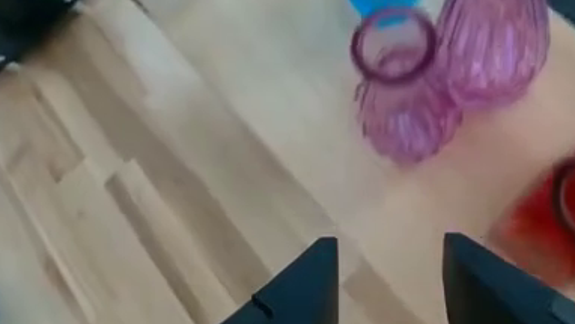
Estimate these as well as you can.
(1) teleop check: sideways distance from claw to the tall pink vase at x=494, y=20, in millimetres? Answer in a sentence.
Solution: The horizontal offset in the image from the tool tip to the tall pink vase at x=494, y=20 is 63 millimetres right.
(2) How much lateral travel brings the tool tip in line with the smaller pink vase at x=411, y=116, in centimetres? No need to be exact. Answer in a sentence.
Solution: Relative to the jaws, the side-to-side position of the smaller pink vase at x=411, y=116 is 2 centimetres right.
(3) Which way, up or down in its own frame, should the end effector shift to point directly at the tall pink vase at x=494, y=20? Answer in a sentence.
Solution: For pointing at the tall pink vase at x=494, y=20, the required vertical shift in the gripper's own frame is up.
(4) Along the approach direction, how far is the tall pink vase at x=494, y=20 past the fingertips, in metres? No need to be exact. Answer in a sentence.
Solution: Counting only the direction the gripper points, the tall pink vase at x=494, y=20 is ahead of the jaw tips by 0.16 metres.
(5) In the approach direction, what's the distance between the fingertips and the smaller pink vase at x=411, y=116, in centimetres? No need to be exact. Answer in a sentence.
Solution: Measured along the approach axis, the fingertips are short of the smaller pink vase at x=411, y=116 by 15 centimetres.
